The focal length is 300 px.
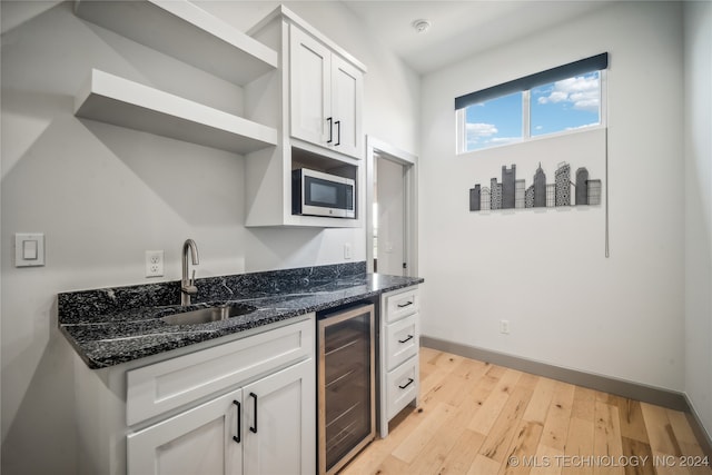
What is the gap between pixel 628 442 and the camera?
1810 millimetres

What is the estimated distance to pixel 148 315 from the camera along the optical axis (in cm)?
122

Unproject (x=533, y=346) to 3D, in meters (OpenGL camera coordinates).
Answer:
(1.61, -0.99, -2.71)

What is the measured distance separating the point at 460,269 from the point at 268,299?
222cm

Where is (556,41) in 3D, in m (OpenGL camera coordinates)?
(1.75, 1.71, -2.60)

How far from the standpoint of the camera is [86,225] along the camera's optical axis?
120 centimetres

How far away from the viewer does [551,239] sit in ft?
8.57

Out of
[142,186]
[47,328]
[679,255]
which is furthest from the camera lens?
[679,255]

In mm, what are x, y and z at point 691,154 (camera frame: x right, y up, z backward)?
(2216, 551, -1973)

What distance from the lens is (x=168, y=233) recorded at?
1431mm

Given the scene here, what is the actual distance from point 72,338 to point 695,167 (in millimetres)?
3276

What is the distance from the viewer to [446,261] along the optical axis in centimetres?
322

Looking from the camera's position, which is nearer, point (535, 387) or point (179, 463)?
point (179, 463)

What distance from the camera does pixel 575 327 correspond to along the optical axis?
2521mm

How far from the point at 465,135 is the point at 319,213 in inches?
86.3

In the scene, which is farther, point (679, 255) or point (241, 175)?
point (679, 255)

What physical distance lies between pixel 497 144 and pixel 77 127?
3.07 meters

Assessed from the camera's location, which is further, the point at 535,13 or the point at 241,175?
the point at 535,13

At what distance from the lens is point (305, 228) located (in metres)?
2.10

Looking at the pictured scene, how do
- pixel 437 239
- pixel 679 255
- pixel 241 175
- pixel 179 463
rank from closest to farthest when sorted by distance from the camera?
pixel 179 463
pixel 241 175
pixel 679 255
pixel 437 239

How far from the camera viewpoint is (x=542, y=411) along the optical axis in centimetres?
213

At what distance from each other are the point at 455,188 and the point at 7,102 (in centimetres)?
309

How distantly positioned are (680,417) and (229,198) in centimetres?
328
